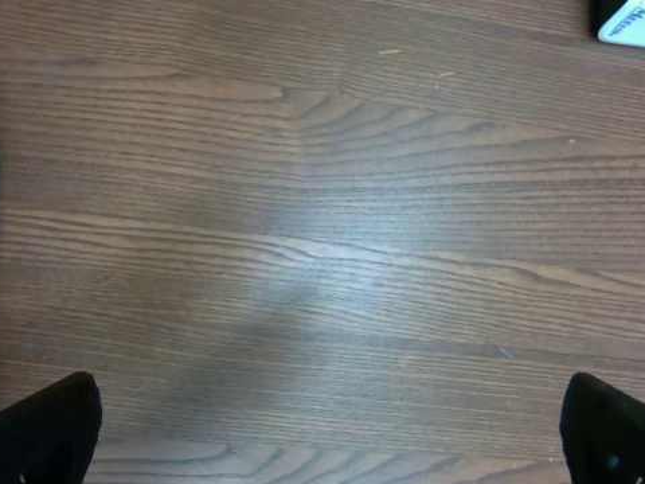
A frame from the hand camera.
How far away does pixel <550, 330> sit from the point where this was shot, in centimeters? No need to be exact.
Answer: 37
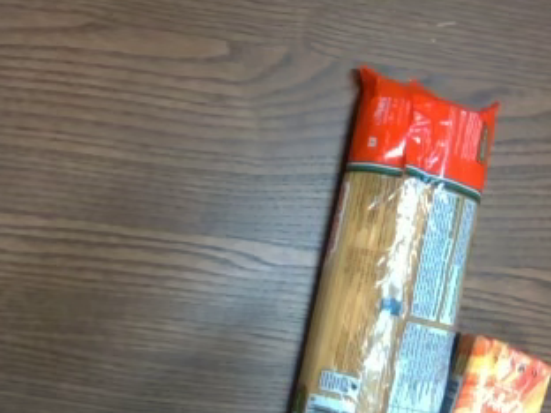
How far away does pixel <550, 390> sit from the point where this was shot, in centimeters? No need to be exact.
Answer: 35
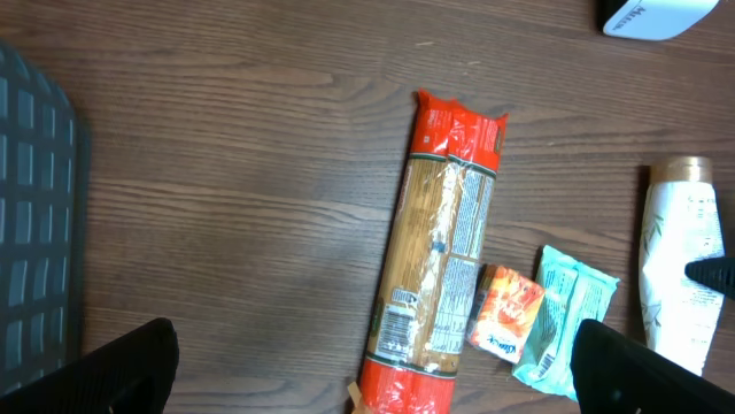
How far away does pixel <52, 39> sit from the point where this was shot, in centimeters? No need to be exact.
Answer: 33
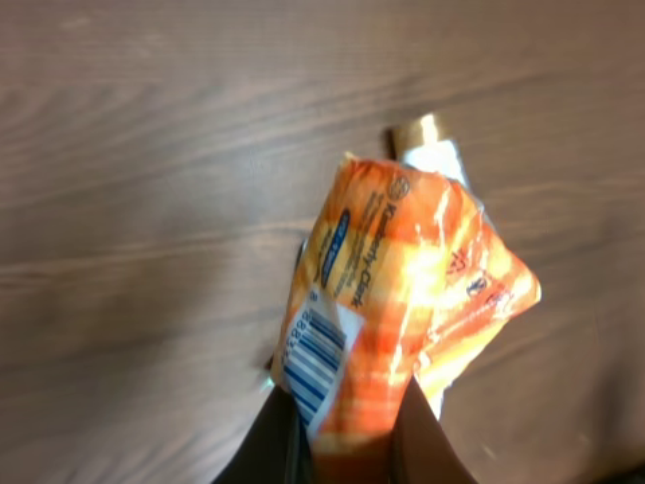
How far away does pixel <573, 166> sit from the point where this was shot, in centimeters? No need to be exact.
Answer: 48
